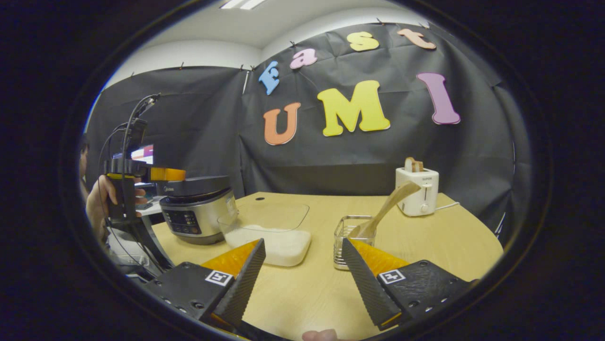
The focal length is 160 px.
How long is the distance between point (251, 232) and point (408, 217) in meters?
0.500

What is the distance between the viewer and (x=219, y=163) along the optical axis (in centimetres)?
114.8

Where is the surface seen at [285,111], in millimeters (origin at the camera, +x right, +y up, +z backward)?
(-107, 452, -978)

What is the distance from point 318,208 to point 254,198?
456 mm

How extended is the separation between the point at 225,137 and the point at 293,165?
27.79 inches

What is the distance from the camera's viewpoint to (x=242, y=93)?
1.295 metres

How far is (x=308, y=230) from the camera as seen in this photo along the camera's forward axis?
0.464m

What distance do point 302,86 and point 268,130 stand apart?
0.425 m

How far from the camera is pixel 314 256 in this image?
312mm

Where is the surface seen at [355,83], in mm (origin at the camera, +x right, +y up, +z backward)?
(275, 522, -671)

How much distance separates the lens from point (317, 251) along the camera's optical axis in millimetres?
331

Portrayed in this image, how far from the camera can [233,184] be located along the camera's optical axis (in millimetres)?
1228

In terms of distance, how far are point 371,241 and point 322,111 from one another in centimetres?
78.2

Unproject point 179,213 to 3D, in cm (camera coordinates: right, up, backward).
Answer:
(-33.7, -12.3, -31.1)

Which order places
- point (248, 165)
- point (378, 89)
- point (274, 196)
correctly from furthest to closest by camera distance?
point (248, 165)
point (274, 196)
point (378, 89)

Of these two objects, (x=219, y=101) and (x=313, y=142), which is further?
(x=219, y=101)

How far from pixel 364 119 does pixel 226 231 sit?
2.450 feet

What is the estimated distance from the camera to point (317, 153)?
0.857 meters

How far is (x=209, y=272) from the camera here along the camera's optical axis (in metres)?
0.061

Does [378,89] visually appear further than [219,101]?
No

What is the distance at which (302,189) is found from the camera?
3.114ft

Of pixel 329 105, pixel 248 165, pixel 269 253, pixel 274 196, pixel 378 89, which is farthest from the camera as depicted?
pixel 248 165

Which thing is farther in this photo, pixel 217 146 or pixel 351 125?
pixel 217 146
